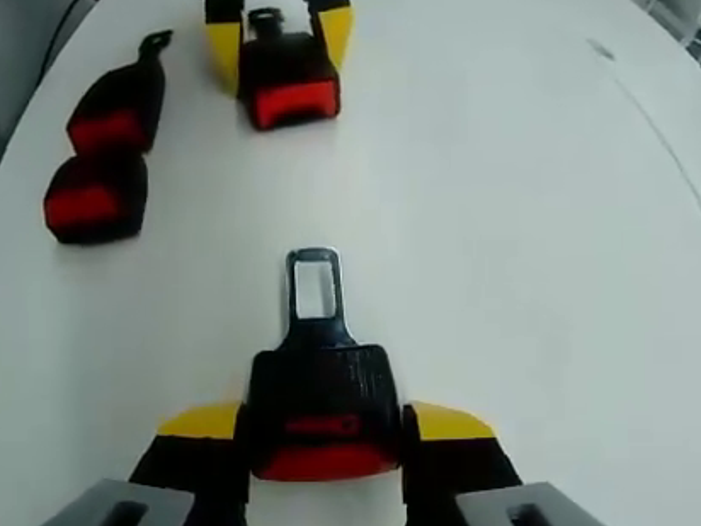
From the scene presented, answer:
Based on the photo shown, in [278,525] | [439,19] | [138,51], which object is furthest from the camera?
[439,19]

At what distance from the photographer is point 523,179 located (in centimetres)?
19.8

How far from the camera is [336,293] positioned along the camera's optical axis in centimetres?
14.5

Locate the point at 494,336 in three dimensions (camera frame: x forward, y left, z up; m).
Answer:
(0.151, -0.065, -0.032)

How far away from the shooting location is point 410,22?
26.2 cm

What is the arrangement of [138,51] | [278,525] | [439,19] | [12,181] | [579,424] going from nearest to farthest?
1. [278,525]
2. [579,424]
3. [12,181]
4. [138,51]
5. [439,19]

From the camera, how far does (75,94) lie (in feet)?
0.66

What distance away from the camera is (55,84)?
0.687 ft

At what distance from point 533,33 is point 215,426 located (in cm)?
42.6

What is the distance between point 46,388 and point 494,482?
0.17m

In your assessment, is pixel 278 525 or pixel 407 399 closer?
pixel 278 525

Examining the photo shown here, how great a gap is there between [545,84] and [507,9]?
5.48 inches

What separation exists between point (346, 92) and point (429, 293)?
0.14 metres

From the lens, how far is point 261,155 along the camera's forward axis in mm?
183

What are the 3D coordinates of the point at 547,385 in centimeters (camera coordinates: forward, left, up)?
(14.2, -9.2, -5.6)

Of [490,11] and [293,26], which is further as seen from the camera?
[490,11]

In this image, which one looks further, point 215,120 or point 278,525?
point 215,120

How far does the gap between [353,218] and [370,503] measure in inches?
4.90

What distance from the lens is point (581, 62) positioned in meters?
0.29

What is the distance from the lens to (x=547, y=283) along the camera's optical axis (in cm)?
16.7

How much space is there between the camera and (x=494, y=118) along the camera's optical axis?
0.729 ft

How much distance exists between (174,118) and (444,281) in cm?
18.4

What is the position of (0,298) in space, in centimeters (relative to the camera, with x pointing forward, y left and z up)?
(12.6, 18.8, -2.1)
